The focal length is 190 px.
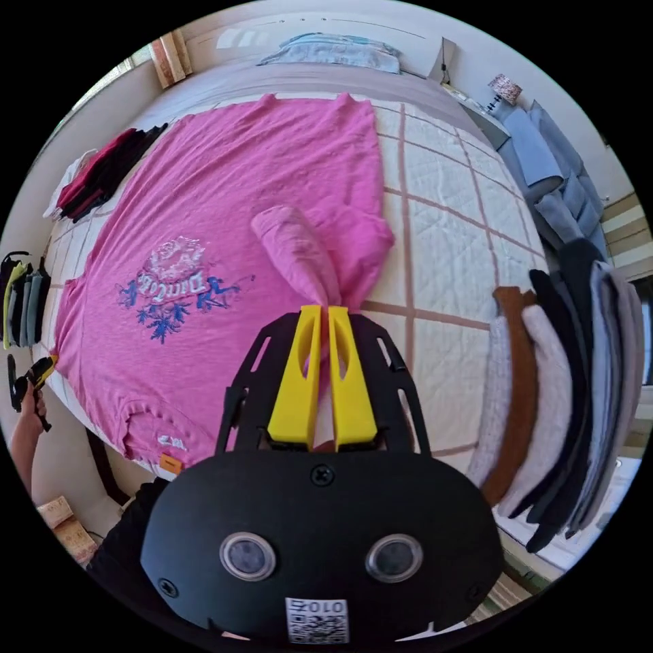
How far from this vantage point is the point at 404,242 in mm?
255

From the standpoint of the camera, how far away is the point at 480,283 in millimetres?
262

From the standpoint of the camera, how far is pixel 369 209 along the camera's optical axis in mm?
243

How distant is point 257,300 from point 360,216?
0.184 metres

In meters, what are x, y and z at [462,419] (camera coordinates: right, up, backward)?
(0.216, -0.138, -0.244)

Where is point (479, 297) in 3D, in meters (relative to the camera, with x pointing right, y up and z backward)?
(0.255, 0.060, -0.261)

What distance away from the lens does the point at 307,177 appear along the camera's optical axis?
248mm

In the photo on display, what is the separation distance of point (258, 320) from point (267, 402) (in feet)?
0.561

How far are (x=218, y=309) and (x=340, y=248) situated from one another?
0.177 metres

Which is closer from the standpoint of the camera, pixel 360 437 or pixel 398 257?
pixel 360 437

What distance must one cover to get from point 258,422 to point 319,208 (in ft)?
0.919

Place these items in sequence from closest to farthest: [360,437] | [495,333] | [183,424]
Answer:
1. [360,437]
2. [183,424]
3. [495,333]

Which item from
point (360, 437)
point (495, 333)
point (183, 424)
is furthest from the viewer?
point (495, 333)

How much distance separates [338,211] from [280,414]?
0.898 ft

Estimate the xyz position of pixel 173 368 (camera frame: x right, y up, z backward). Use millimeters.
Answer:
(-213, -48, -211)

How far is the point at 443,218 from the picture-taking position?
0.266 m

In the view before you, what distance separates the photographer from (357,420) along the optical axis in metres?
0.064

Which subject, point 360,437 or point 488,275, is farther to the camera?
point 488,275

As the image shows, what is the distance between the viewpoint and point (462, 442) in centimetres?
24.1

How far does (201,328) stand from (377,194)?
32.3 centimetres

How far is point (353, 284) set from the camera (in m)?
0.232

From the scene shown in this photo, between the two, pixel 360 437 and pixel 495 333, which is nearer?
pixel 360 437

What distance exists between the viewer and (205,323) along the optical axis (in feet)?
0.717
